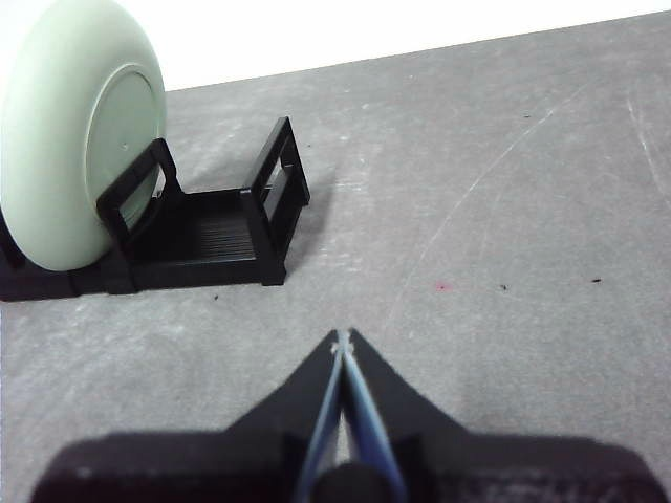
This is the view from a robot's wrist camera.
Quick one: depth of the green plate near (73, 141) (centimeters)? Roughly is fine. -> 28 cm
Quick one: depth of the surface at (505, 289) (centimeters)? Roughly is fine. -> 29 cm
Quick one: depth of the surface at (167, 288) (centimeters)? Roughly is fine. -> 36 cm
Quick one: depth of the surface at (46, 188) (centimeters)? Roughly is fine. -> 28 cm
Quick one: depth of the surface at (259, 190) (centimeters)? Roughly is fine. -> 31 cm
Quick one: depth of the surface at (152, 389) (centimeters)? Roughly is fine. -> 28 cm
